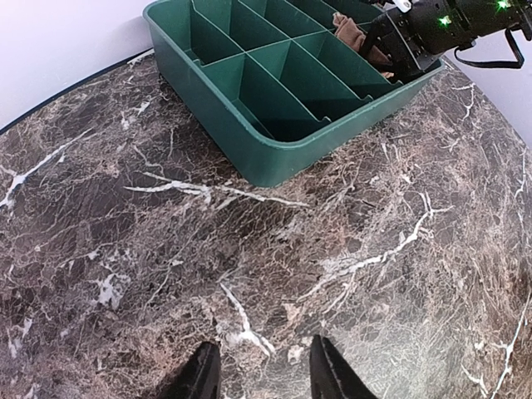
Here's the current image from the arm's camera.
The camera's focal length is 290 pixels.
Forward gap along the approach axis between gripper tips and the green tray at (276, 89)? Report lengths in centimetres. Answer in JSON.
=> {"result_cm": 19.8}
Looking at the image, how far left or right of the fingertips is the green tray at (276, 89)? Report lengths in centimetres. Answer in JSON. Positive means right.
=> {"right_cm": 1.3}
